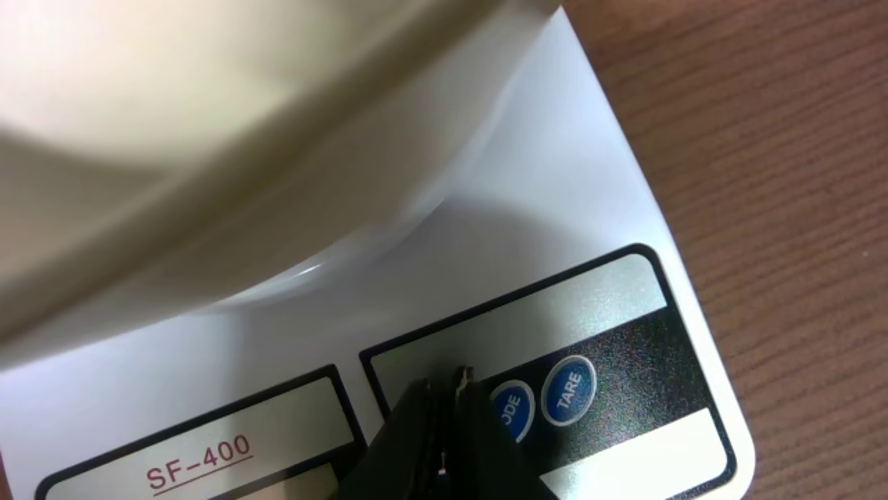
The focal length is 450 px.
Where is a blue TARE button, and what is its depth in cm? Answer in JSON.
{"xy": [569, 388], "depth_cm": 9.5}
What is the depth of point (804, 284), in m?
0.116
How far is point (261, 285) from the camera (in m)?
0.097
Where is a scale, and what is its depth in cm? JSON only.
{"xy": [224, 403], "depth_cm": 9.4}
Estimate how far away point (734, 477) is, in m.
0.096
